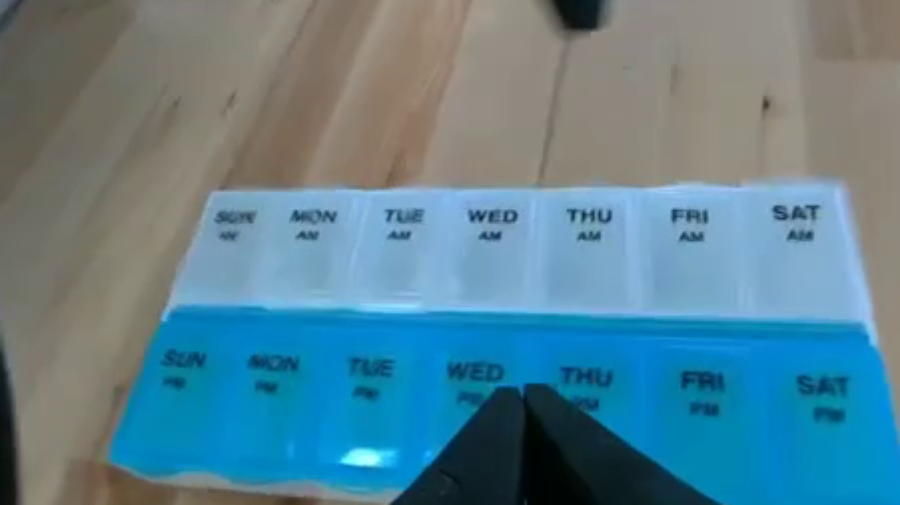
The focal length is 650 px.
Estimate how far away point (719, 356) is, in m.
0.147
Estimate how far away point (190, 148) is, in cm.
26.7
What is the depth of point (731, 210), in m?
0.167
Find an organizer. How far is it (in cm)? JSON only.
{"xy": [372, 304], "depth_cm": 16.8}
